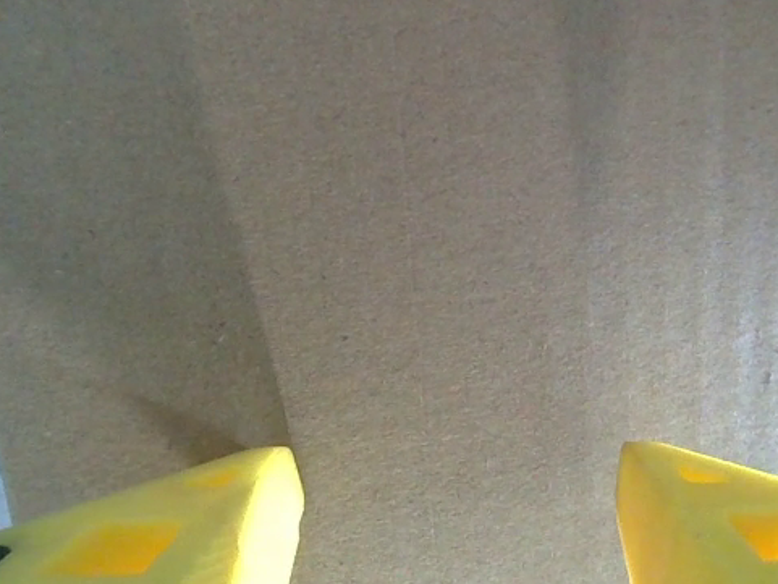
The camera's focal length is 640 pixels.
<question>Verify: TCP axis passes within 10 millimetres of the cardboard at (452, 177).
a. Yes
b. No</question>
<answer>b.</answer>
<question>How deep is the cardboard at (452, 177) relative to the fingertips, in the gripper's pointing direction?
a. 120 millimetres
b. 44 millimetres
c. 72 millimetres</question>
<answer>c.</answer>
